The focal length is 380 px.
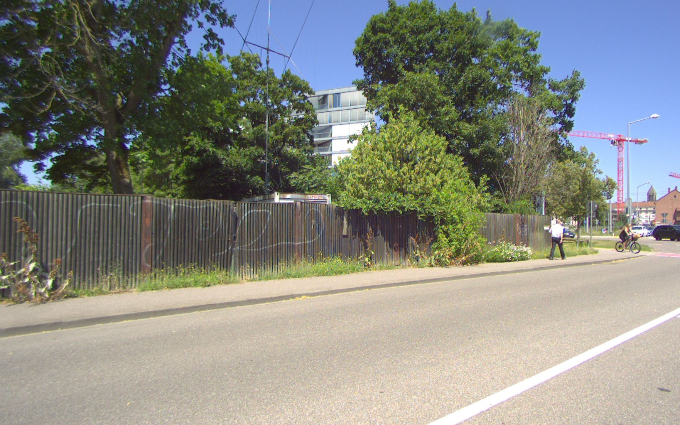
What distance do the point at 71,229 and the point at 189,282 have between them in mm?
2576

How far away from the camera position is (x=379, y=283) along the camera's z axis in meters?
9.56

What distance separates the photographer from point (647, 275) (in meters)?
11.5

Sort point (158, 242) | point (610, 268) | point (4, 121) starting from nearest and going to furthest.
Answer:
point (158, 242)
point (610, 268)
point (4, 121)

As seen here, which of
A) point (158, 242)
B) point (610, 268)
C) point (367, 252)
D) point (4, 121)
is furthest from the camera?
point (4, 121)

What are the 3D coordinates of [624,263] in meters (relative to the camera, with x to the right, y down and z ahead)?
(11.61, 1.99, 15.33)

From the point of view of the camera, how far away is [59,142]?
16.8 meters

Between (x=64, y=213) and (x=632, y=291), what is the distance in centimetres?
1259

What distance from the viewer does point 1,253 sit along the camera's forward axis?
22.6ft

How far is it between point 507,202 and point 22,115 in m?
21.6

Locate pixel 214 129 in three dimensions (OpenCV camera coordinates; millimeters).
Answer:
(-8976, -5686, 27327)

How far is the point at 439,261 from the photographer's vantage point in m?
14.0

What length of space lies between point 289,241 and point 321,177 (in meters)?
15.6

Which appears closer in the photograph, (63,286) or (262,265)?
(63,286)

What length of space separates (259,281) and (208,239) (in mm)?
1645

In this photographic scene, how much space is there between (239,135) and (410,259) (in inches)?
827

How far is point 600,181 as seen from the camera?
3430cm

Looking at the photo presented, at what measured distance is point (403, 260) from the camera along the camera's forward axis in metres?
13.7

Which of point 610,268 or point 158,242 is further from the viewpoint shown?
point 610,268

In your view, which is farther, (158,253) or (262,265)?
(262,265)

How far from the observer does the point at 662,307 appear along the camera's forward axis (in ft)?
22.3

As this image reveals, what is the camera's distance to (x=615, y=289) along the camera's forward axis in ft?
29.2

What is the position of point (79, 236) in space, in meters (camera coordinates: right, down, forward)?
(-5.48, 0.50, 8.05)
